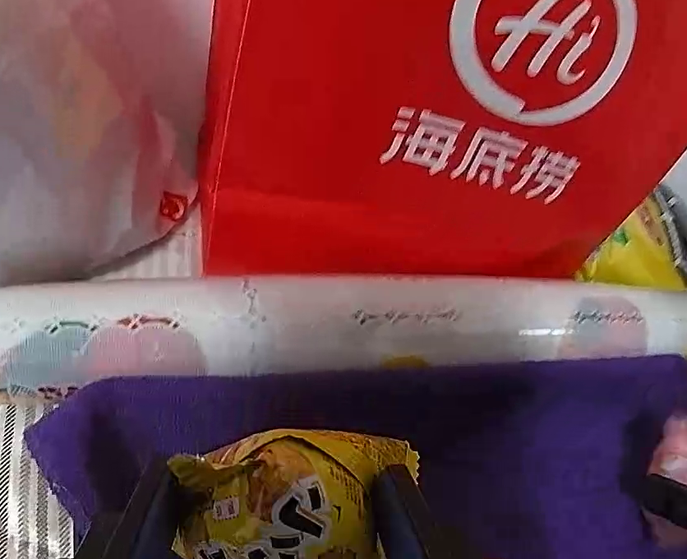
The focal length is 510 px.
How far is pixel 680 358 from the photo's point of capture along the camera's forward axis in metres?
0.26

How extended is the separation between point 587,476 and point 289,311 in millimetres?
169

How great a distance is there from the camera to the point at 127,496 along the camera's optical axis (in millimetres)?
133

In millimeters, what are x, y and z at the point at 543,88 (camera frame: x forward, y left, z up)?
(186, -83, 80)

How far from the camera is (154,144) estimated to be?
0.756 feet

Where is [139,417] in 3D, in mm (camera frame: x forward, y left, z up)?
(145, 64, -43)

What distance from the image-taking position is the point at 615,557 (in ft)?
0.63

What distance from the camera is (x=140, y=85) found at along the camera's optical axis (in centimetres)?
20.2

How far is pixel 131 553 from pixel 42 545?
0.11 metres

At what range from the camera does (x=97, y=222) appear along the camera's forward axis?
0.609 ft

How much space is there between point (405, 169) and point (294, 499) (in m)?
0.15

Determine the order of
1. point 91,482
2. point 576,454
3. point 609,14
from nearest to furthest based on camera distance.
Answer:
point 91,482, point 609,14, point 576,454

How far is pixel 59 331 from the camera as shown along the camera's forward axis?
0.14 meters

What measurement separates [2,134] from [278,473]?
130mm

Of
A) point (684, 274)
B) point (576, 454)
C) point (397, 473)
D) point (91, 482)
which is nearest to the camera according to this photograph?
point (397, 473)

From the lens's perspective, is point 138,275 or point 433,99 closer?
point 433,99

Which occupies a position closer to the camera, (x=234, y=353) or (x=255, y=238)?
(x=234, y=353)

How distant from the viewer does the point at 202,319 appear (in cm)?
16.5

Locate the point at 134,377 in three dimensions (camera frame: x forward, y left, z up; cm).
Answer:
(14.9, 6.6, -3.0)

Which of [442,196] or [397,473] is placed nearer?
[397,473]

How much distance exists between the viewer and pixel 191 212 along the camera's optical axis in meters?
0.26

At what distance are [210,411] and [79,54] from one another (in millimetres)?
135

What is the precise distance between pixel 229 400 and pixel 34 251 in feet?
0.30
